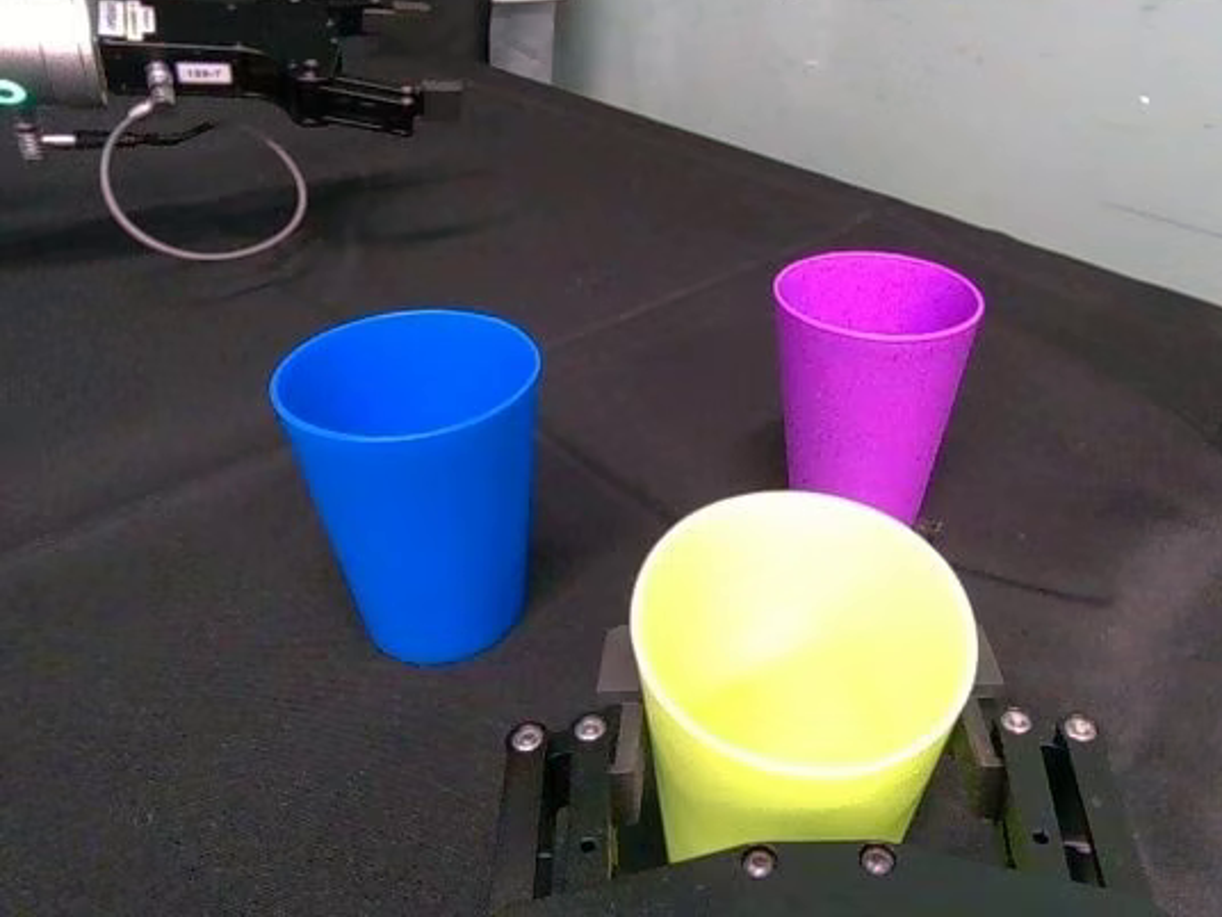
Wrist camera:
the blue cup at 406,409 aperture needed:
5 cm.
